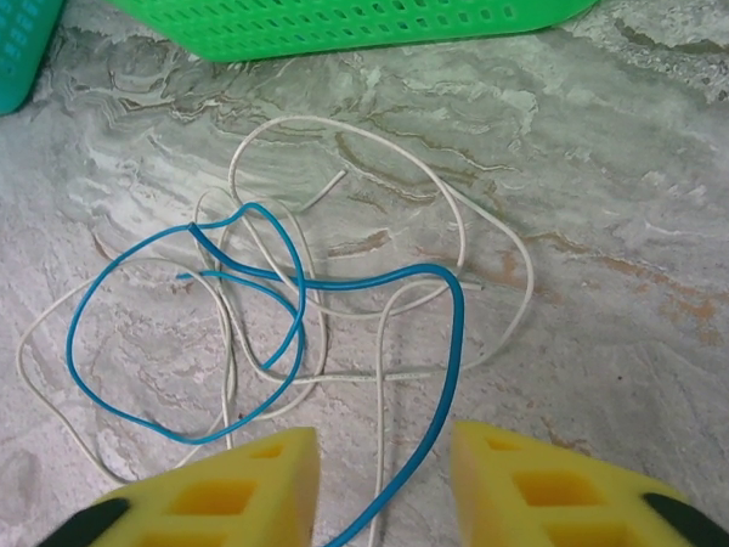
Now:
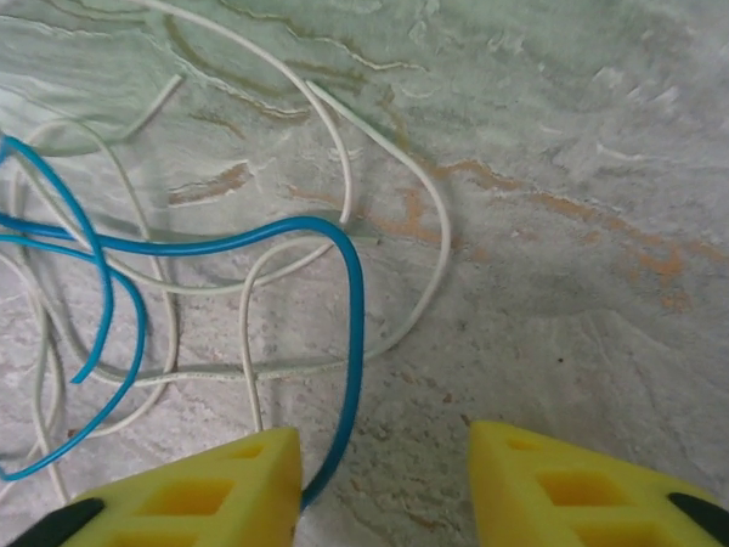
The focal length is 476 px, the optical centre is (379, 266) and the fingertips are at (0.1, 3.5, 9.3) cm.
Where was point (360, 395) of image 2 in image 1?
[457, 398]
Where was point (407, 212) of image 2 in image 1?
[504, 266]
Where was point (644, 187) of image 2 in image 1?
[682, 253]
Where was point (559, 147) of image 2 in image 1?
[617, 224]
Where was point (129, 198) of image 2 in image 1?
[300, 251]
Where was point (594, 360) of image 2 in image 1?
[647, 379]
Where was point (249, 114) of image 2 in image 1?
[391, 197]
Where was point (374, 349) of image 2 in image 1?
[470, 363]
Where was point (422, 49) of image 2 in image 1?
[517, 157]
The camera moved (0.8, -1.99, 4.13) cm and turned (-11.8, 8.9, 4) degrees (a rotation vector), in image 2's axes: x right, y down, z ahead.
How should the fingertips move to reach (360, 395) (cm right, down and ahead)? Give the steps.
Same point in image 1: (457, 398)
Lens distortion: small
Without the rotation = (457, 398) rotated by (11.8, -8.9, -4) degrees = (386, 293)
Parallax in y = 293 - 395 = -102 px
Pixels from centre = 293 - 266 = 27 px
Depth = (focal length × move down - pixels from centre × move ahead) / parallax = (476 × (-1.99) - 27 × 4.13) / (-102) = (-947.24 - 111.51) / (-102) = -1058.75 / (-102) = 10.4 cm
Right of the camera = (x - centre x) × depth / focal length = (360 - 379) × 10.4 / 476 = -0.4 cm
Down from the camera = (y - centre y) × depth / focal length = (395 - 266) × 10.4 / 476 = 2.8 cm
From the fingertips = (right, down, depth) - fingertips = (-0.4, 2.8, 10.4) - (0.1, 3.5, 9.3) = (-0.5, -0.7, 1.1) cm
Would the fingertips close on that exact spot? maybe
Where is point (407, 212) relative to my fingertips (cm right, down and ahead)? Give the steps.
Same point in image 1: (504, 266)
Lens distortion: small
Without the rotation = (504, 266) rotated by (11.8, -8.9, -4) degrees = (425, 162)
Parallax in y = 162 - 212 = -50 px
Pixels from centre = 162 - 266 = -104 px
Depth = (focal length × move down - pixels from centre × move ahead) / parallax = (476 × (-1.99) - (-104) × 4.13) / (-50) = (-947.24 - (-429.52)) / (-50) = -517.72 / (-50) = 10.4 cm
Right of the camera = (x - centre x) × depth / focal length = (407 - 379) × 10.4 / 476 = 0.6 cm
Down from the camera = (y - centre y) × depth / focal length = (212 - 266) × 10.4 / 476 = -1.2 cm
From the fingertips = (right, down, depth) - fingertips = (0.6, -1.2, 10.4) - (0.1, 3.5, 9.3) = (0.5, -4.7, 1.1) cm
Would the fingertips close on that exact spot? no
